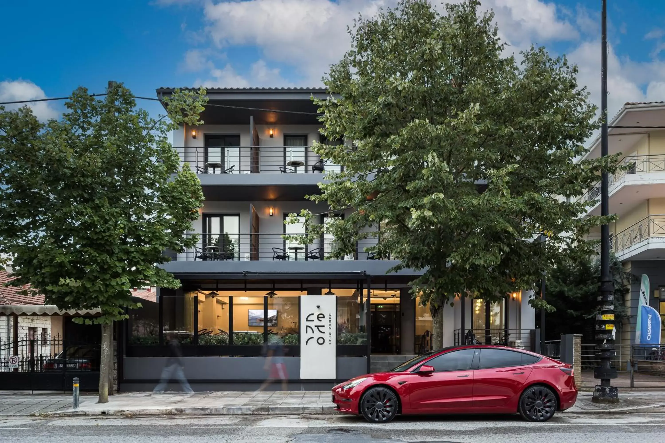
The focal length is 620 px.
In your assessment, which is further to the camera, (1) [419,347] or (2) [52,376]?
(1) [419,347]

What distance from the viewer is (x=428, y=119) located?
14.7 meters

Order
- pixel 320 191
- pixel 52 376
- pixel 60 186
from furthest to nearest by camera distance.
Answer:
pixel 320 191 > pixel 52 376 > pixel 60 186

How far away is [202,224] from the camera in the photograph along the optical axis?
23500 millimetres

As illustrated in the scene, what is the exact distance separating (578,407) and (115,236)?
11.4 m

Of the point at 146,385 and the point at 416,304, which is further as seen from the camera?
the point at 416,304

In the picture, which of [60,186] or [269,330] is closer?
[60,186]

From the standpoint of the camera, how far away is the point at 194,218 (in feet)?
55.2

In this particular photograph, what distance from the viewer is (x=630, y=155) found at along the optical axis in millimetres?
27203

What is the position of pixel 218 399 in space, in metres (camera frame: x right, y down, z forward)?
(-2.93, 4.57, 16.00)

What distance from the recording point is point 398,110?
48.3ft

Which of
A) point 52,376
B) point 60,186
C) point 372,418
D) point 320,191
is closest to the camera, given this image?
point 372,418

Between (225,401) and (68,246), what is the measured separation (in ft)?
17.6

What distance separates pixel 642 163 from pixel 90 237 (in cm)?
2187

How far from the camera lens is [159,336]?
18.3 meters

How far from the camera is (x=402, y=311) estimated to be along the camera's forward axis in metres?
24.1

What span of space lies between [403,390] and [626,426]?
418 cm

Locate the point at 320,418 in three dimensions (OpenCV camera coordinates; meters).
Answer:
(-0.25, 4.09, 12.92)

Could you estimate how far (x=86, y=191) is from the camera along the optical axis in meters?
14.9

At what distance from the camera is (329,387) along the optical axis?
1792 cm

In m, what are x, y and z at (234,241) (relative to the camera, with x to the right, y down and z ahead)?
(-3.60, 0.73, 22.83)

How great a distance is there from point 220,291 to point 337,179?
25.8ft

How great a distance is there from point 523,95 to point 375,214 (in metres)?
4.43
